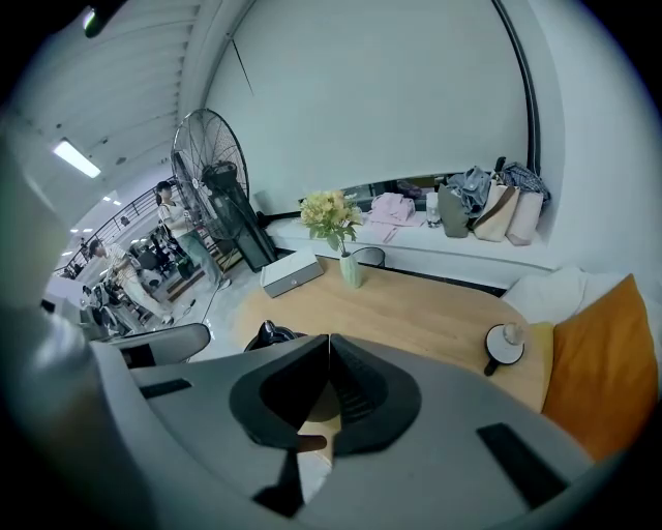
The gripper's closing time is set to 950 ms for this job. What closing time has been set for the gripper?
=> The gripper's closing time is set to 950 ms.
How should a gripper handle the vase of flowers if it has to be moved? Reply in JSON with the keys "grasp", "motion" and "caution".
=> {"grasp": "hold the body of the vase gently, below the blooms", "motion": "lift slowly and keep it upright", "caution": "avoid crushing the petals or tipping the vase"}
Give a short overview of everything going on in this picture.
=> A gripper is held over a light wooden table with a vase of pale yellow flowers near its far edge. Behind the table, bags and folded clothes rest on a white ledge, and an orange cushion sits to the right. On the left, a large fan stands near people in a bright room with a white ceiling.
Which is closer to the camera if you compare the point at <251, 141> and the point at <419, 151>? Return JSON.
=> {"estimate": "point at <419, 151>"}
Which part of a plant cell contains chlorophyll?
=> Chlorophyll is found in the chloroplasts.
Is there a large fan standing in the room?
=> Yes, a large fan with a round wire cage is standing in the room.
